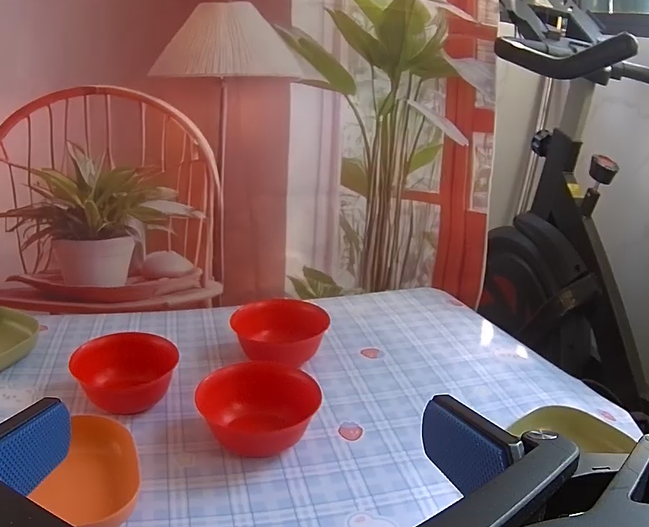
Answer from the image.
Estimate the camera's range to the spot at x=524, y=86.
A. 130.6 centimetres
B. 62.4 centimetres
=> A.
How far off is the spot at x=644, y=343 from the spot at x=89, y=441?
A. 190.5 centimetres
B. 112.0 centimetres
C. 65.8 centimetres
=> B.
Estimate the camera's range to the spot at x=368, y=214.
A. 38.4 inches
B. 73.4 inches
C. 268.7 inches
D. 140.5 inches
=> A.
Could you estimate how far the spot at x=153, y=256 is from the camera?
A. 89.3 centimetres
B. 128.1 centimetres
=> A.
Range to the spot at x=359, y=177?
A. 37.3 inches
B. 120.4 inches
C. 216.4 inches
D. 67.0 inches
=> A.
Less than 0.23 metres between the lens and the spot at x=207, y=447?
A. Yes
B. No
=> B.
